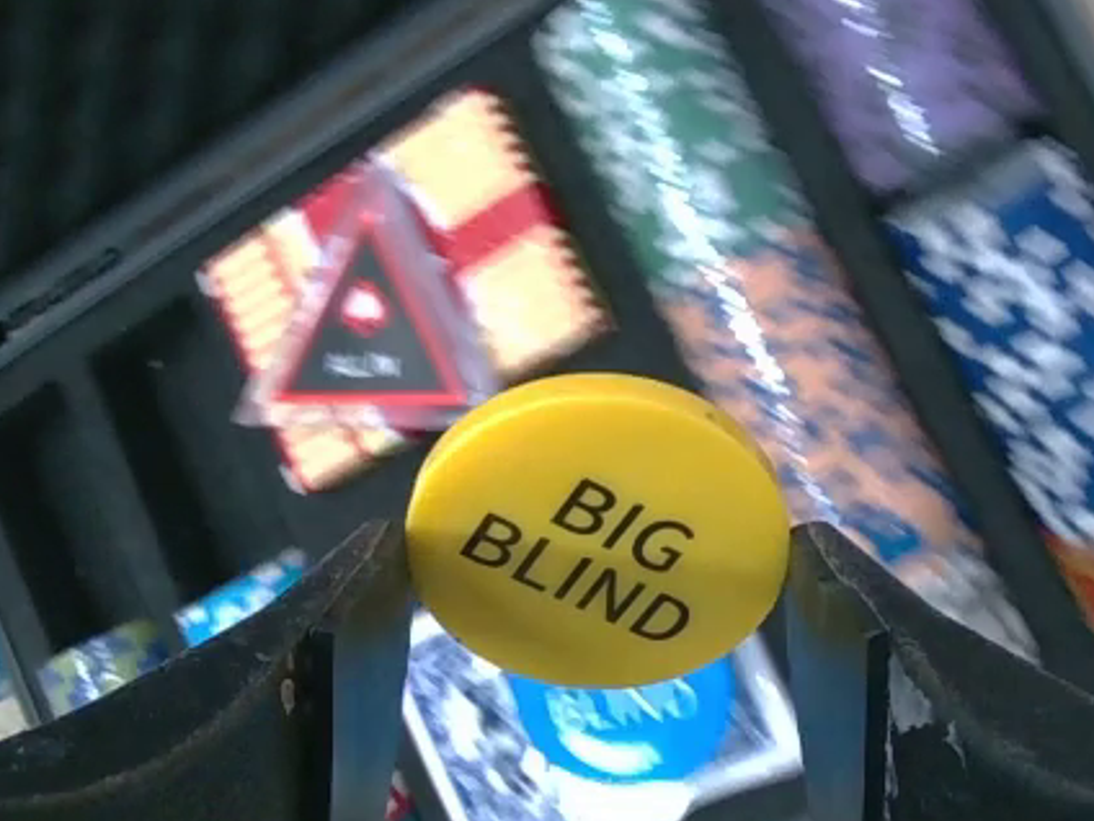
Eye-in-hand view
Tell me: the blue disc @ column 633, row 734 or the yellow disc @ column 594, row 507, which is nearer the camera? Tell me briefly.

I'd say the yellow disc.

Can you estimate how wide the yellow disc @ column 594, row 507 actually is? Tell me briefly.

Something like 47 millimetres.

Determine the distance from the yellow disc @ column 594, row 507 to the blue disc @ column 633, row 734. Tell me briefly.

approx 119 millimetres

